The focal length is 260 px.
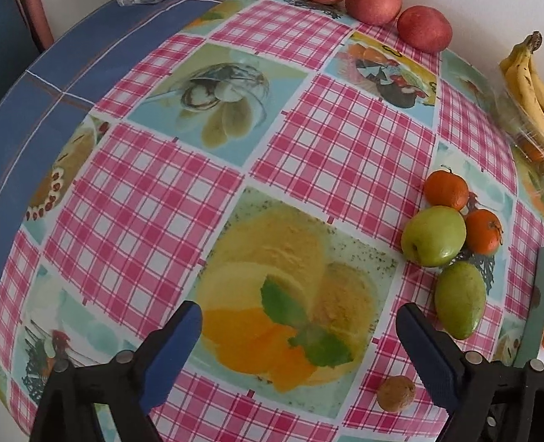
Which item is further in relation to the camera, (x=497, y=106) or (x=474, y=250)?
(x=497, y=106)

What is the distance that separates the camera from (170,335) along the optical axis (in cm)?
8.2

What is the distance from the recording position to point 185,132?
175 millimetres

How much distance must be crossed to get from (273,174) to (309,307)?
0.088m

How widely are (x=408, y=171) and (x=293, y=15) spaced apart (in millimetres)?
233

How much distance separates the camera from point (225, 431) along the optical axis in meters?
0.115

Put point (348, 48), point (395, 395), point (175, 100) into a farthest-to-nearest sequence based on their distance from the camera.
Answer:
point (348, 48)
point (175, 100)
point (395, 395)

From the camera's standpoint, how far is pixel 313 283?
0.489 feet

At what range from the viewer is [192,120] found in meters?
0.178

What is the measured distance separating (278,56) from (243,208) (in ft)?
0.516

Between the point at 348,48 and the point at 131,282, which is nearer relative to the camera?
the point at 131,282

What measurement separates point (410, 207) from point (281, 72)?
0.158 m

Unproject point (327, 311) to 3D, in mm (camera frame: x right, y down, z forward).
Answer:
(33, 55, 144)

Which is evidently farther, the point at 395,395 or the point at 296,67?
the point at 296,67

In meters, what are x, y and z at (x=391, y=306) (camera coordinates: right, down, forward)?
(0.078, 0.056, 0.147)

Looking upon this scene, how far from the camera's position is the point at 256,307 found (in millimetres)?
142

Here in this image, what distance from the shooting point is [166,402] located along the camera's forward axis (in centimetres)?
11.8

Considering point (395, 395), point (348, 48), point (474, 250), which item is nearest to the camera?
point (395, 395)

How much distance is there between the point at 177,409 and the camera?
0.386ft

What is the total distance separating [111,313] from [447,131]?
12.46 inches

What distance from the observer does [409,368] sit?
134 mm

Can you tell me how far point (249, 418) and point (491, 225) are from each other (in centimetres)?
21.6

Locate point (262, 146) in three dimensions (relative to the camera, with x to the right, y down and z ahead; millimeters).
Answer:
(-7, -52, 175)
